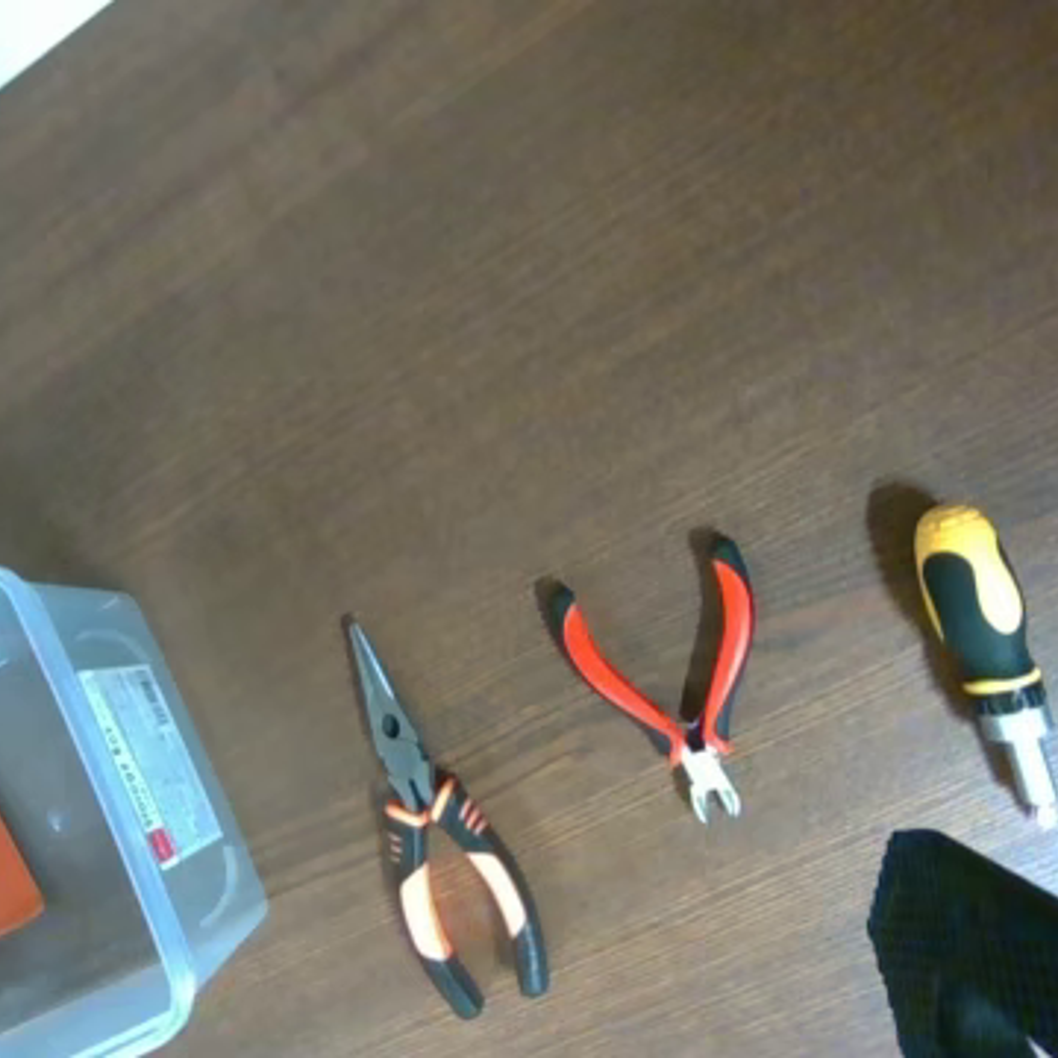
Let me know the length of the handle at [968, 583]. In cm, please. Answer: Maybe 6.9 centimeters.
